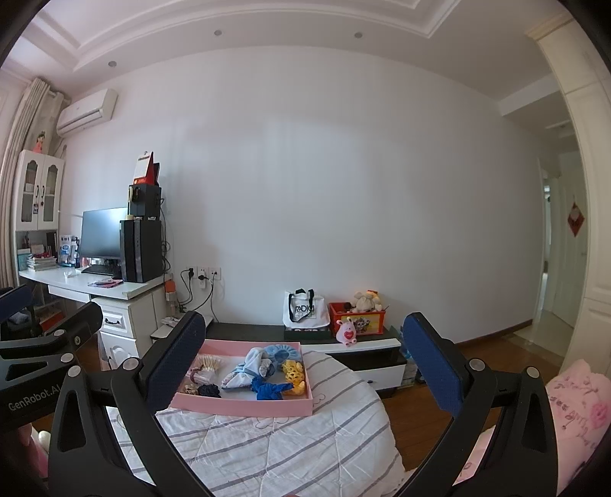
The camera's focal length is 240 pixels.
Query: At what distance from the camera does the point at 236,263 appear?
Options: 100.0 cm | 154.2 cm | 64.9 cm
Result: 154.2 cm
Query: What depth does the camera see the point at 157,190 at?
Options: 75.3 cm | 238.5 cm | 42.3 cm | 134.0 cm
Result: 134.0 cm
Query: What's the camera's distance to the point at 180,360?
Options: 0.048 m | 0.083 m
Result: 0.083 m
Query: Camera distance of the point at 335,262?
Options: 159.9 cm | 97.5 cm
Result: 159.9 cm
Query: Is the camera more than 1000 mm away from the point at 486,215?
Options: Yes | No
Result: Yes
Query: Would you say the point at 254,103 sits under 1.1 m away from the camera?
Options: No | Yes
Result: No
